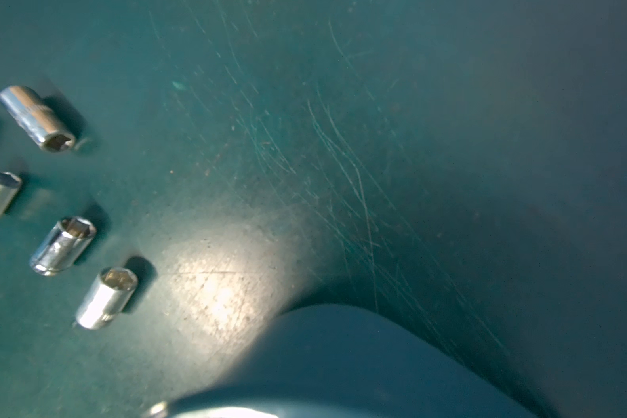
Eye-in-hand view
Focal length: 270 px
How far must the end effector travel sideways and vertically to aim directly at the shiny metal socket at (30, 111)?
left 0.111 m; up 0.076 m

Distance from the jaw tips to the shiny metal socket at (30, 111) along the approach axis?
0.045 m

